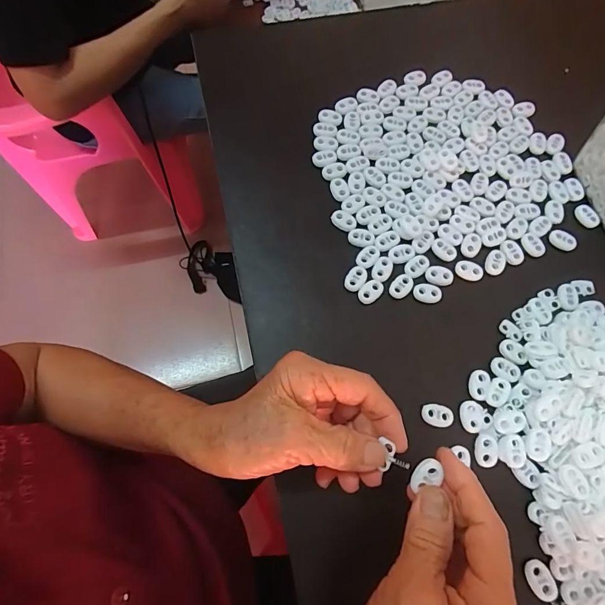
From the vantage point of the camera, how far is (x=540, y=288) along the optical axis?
322 mm

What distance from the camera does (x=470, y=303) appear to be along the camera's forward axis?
0.320 metres

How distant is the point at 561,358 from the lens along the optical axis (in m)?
0.289

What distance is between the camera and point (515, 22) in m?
0.425

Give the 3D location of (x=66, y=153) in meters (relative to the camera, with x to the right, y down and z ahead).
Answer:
(-0.519, -0.331, 0.880)

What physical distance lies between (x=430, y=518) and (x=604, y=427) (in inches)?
5.94

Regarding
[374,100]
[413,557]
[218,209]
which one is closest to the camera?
[413,557]

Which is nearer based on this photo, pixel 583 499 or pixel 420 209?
pixel 583 499

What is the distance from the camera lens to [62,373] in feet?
1.023

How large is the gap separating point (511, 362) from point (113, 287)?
113.6 centimetres

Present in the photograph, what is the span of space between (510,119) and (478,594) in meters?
0.387

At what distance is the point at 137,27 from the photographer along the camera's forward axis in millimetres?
588

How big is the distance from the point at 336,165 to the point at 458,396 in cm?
22.2

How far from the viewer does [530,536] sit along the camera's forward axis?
0.885ft

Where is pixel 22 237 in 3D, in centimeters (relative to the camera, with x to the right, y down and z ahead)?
(-96.6, -22.4, 138.4)

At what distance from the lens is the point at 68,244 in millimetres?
1409

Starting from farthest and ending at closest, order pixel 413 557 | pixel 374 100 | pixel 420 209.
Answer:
pixel 374 100, pixel 420 209, pixel 413 557

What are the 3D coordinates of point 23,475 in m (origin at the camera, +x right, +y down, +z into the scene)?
(-0.167, 0.103, 0.241)

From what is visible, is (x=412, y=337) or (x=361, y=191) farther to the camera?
(x=361, y=191)

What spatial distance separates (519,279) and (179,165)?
842 millimetres

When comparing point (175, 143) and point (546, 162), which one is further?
point (175, 143)

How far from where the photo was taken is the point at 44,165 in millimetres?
913

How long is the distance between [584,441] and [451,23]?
0.429m
